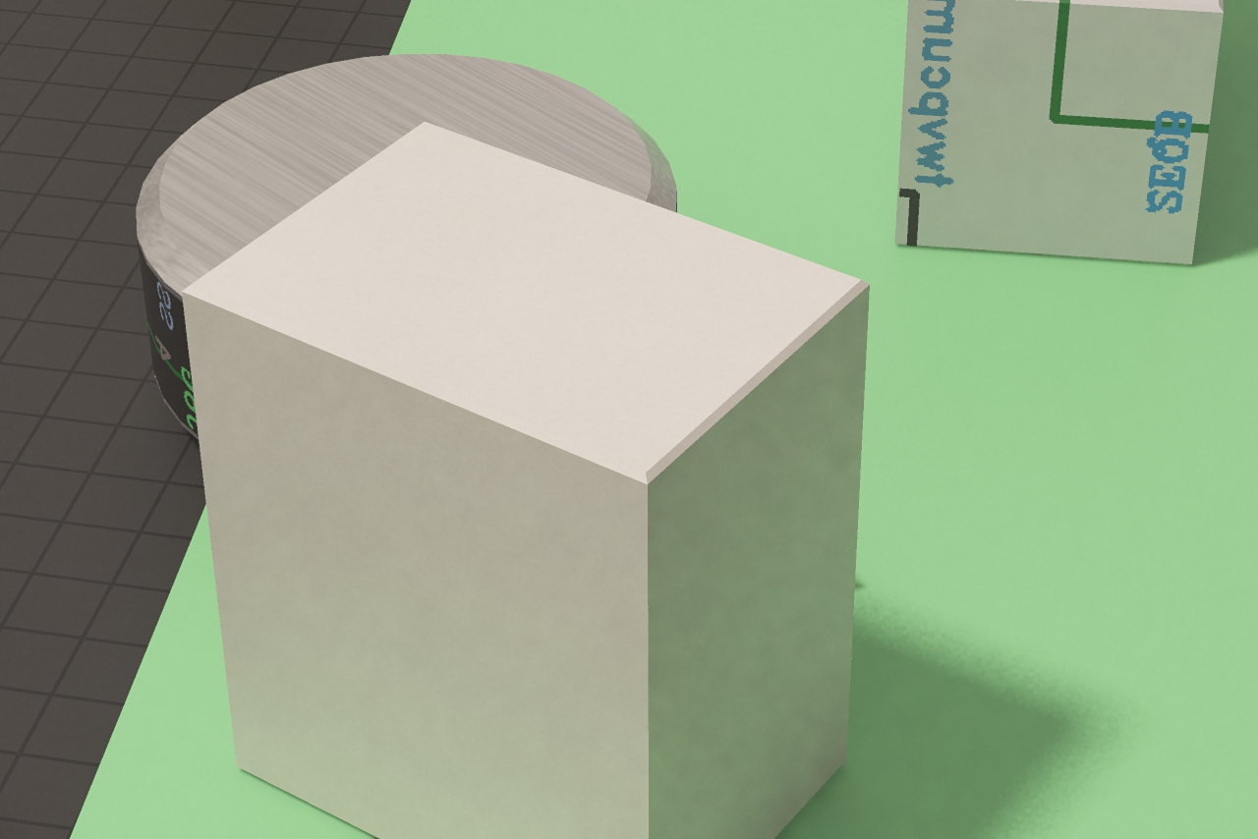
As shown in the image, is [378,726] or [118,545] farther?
[118,545]

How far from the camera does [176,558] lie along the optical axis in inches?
17.83

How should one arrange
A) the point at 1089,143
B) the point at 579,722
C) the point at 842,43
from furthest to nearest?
the point at 842,43
the point at 1089,143
the point at 579,722

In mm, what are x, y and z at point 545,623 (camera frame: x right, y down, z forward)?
(-10, 24, 356)

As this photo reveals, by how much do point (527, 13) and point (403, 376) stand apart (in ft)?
0.807

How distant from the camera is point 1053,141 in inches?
19.64

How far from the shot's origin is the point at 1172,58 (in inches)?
19.16

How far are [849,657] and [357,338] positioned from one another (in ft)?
0.285

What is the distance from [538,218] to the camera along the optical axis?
0.375m

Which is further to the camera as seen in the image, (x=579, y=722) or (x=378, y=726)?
(x=378, y=726)

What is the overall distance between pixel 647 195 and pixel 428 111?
0.044m

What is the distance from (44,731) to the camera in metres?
0.422

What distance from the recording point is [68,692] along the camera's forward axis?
42.9cm

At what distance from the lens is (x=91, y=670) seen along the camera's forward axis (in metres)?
0.432

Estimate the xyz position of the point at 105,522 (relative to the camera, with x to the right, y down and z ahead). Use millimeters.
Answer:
(-80, 16, 460)

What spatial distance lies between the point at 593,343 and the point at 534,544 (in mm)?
25

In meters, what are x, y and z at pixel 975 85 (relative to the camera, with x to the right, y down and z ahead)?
(0.057, -0.055, 0.495)

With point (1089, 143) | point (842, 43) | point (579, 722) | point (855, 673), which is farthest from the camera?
point (842, 43)

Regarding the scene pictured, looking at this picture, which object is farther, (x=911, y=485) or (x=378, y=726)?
(x=911, y=485)

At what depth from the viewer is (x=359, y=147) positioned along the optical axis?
1.562ft

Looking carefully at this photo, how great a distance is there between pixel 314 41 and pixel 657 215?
0.720ft

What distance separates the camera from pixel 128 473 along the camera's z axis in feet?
1.542

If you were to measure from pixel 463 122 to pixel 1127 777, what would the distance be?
15.4 cm
